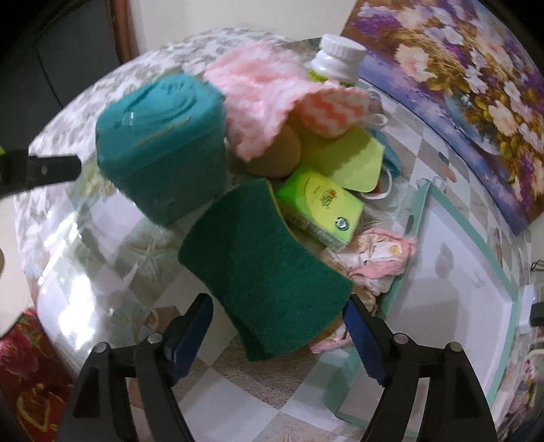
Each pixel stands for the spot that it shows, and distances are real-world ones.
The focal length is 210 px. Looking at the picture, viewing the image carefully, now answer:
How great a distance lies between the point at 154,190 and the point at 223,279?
6.7 centimetres

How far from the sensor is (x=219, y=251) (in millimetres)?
111

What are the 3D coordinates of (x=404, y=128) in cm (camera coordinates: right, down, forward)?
(20.1, -17.4, 24.7)

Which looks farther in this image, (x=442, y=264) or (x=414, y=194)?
(x=414, y=194)

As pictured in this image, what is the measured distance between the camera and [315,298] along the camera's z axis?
0.103m

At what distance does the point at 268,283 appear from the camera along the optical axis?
0.343 feet

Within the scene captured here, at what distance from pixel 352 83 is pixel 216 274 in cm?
23.9

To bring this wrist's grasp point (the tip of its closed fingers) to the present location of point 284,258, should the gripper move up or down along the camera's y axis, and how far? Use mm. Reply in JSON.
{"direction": "up", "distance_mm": 27}

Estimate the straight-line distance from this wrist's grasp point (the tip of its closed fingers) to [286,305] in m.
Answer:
0.026

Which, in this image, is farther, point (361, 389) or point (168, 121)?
point (361, 389)

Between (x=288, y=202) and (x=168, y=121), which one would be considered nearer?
(x=168, y=121)

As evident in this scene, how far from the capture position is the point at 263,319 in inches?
4.12

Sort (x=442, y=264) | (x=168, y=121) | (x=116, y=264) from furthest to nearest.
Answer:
(x=442, y=264), (x=116, y=264), (x=168, y=121)

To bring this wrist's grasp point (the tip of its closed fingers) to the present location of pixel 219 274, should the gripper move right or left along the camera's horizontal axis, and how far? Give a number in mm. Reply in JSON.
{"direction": "left", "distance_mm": 32}

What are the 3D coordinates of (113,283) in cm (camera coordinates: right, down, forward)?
(-13.3, 3.6, 13.0)

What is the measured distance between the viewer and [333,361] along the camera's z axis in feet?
0.439

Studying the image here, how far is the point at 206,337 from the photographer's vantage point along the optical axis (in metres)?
0.129

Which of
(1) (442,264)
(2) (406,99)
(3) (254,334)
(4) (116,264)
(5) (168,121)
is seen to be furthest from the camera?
(2) (406,99)

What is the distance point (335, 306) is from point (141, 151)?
0.407 feet

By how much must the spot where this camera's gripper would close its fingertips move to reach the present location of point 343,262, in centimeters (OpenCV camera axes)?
(4.9, -2.0, 1.8)

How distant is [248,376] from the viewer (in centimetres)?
12.3

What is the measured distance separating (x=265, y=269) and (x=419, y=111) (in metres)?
0.413

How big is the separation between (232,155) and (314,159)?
3.02 inches

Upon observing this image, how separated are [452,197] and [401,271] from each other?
203 millimetres

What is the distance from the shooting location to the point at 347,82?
0.568 feet

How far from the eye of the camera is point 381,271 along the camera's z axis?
12.8cm

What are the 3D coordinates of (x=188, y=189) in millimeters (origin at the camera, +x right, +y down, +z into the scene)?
(-59, -33, 129)
